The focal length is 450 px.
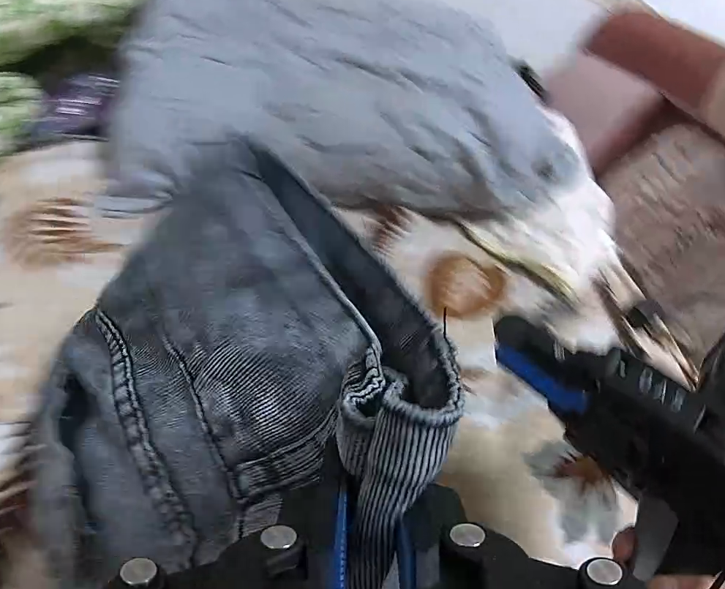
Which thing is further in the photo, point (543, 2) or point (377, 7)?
point (543, 2)

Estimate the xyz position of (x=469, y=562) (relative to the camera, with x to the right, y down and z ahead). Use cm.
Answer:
(1.9, 4.6, 6.7)

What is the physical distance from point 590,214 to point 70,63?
0.86 metres

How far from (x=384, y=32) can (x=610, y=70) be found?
0.66 metres

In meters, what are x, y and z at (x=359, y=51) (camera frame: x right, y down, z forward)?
(-0.004, -0.331, 0.548)

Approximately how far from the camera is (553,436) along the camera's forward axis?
35.4cm

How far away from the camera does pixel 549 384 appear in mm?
208

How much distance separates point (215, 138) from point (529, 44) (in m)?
0.89

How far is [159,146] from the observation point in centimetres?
45.0

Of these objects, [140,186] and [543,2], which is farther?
[543,2]

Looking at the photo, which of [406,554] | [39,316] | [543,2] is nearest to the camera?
[406,554]

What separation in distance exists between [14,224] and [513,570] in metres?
0.54

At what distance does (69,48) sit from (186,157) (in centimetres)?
36.9

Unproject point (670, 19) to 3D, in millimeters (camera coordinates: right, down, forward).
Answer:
(884, -831, 896)

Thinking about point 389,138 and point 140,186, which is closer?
point 140,186

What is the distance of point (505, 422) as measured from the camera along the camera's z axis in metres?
0.37

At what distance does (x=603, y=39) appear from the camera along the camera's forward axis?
90.5 cm

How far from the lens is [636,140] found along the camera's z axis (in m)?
0.77

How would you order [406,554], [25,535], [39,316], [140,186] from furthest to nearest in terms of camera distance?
1. [140,186]
2. [39,316]
3. [25,535]
4. [406,554]

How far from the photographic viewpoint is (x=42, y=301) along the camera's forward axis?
327 millimetres

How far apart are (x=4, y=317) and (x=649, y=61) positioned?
1212 millimetres

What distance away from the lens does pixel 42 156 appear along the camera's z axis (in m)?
0.47

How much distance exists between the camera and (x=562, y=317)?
20.63 inches
